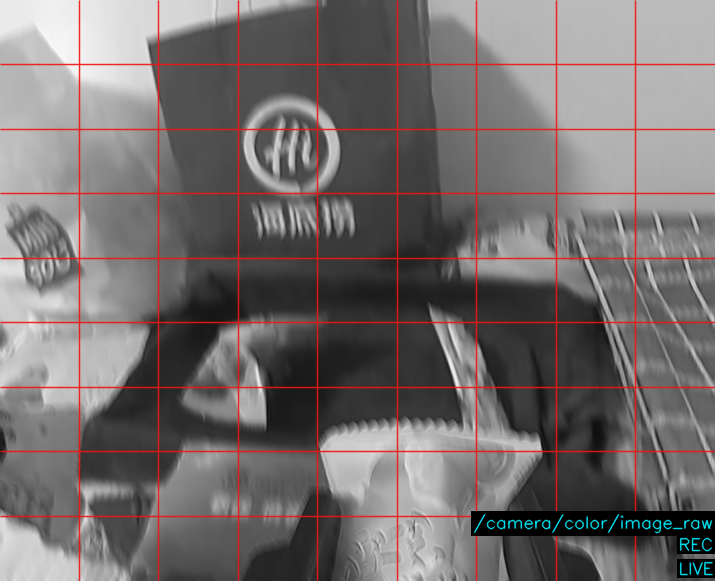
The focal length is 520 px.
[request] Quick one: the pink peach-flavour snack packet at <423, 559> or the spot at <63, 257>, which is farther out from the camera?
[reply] spot at <63, 257>
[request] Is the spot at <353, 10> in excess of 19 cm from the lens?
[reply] Yes.
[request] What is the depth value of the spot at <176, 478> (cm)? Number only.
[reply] 25.3
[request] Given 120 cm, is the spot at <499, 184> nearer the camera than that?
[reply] Yes.
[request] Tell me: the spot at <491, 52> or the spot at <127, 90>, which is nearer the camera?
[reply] spot at <491, 52>
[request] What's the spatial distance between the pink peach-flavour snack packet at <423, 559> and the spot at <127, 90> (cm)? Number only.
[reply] 57.5
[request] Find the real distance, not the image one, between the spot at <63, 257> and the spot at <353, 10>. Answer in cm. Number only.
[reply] 34.7
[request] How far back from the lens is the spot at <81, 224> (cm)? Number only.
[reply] 43.2
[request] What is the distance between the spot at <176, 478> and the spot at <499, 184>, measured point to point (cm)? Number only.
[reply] 40.3
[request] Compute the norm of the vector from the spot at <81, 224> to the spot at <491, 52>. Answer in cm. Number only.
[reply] 40.5
